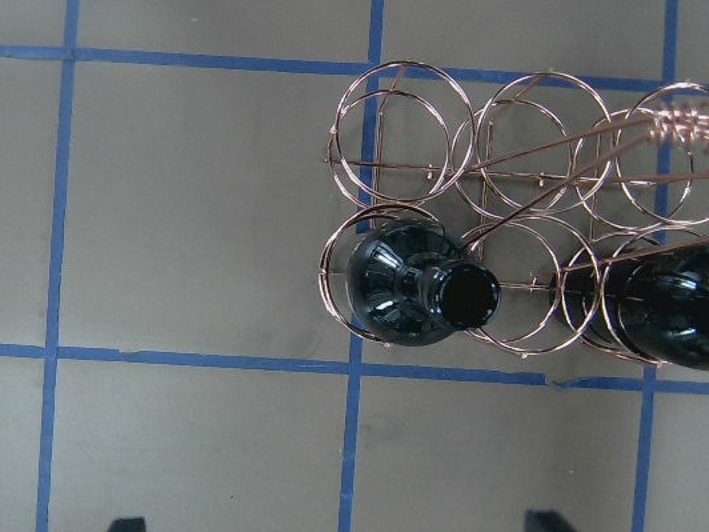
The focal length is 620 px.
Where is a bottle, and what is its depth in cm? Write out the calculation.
Position in the image: (396, 260)
Opposite edges: (373, 332), (460, 245)
Size in pixels = √((460 − 373)² + (332 − 245)²) = 123 px
Physical size ≈ 6.6 cm
Depth = focal length × physical size ÷ size in pixels = 620 × 6.6 ÷ 123 = 33.3 cm
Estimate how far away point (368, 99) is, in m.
0.488
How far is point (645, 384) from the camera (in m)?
0.493
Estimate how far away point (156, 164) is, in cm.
49.0
